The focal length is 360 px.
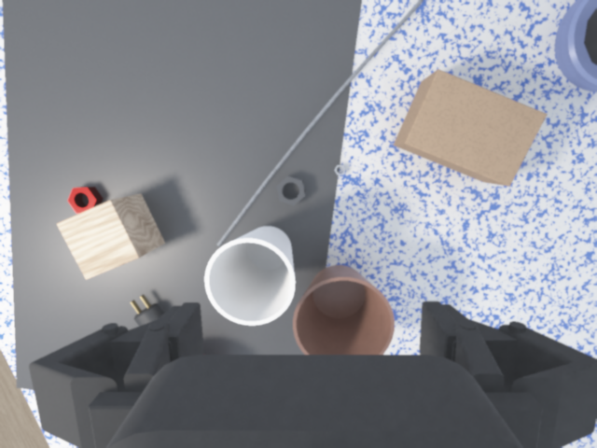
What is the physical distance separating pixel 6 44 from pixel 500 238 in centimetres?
52.5

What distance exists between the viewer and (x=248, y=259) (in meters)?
0.374

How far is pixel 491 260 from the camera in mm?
368

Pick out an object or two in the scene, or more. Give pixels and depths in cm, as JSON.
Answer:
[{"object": "cup", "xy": [252, 276], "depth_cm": 35.4}, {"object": "nut", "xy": [286, 199], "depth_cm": 35.3}, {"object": "cube", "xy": [111, 234], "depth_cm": 32.5}, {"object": "box", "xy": [468, 129], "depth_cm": 29.7}]

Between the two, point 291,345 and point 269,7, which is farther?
point 291,345

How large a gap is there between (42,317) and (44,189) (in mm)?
147

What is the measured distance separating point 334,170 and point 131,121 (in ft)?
0.682

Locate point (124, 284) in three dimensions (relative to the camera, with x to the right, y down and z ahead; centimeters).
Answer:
(-19.0, 6.6, 39.4)

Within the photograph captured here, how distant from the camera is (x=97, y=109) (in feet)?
1.185

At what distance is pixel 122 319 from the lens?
15.84 inches

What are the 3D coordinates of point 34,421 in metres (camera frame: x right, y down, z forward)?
(-1.012, 0.758, 1.389)

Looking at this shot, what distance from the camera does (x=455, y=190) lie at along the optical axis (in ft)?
1.171

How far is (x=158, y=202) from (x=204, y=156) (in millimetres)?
69

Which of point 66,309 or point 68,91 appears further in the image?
point 66,309

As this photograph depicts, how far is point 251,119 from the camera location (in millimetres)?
354

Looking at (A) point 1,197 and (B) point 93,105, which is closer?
(B) point 93,105

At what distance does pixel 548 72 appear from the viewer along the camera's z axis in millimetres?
333

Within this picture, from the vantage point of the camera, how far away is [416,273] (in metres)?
0.374
